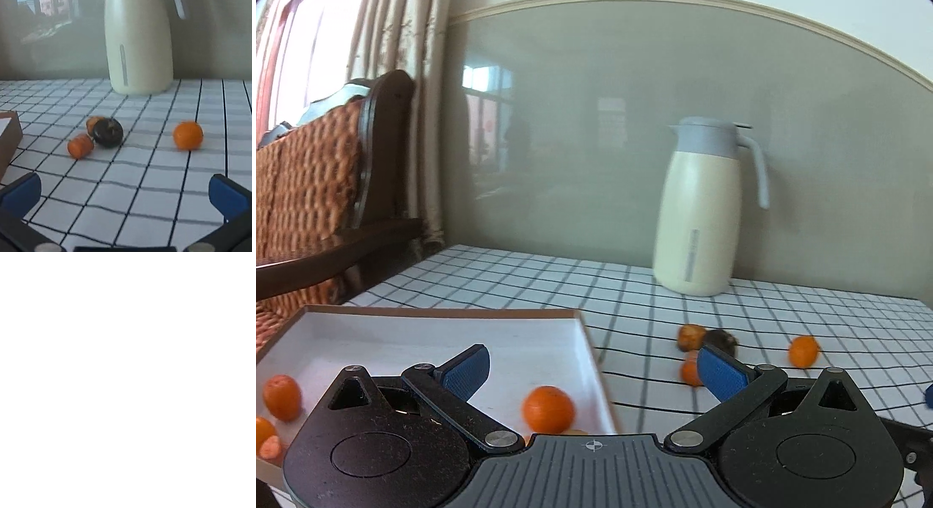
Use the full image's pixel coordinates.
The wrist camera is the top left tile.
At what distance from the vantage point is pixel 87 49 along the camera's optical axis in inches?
25.34

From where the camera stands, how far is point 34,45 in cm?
69.1

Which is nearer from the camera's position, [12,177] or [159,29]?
[12,177]

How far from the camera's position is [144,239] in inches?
8.46

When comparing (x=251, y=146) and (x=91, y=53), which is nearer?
(x=251, y=146)

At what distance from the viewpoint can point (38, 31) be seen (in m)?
0.667

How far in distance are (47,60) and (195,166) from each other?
55.3 cm

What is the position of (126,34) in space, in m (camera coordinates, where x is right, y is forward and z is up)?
(0.002, 0.453, 0.166)

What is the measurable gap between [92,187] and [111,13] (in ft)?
1.078

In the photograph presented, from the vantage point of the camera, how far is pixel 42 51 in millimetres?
691

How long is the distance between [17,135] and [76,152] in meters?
0.119

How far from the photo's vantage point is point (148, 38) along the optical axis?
45.4cm

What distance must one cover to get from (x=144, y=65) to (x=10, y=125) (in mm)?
259

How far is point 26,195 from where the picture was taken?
0.359ft

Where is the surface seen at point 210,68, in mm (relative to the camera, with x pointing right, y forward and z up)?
(194, 565, 131)

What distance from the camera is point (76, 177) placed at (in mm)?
305

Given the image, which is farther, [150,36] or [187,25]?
[187,25]
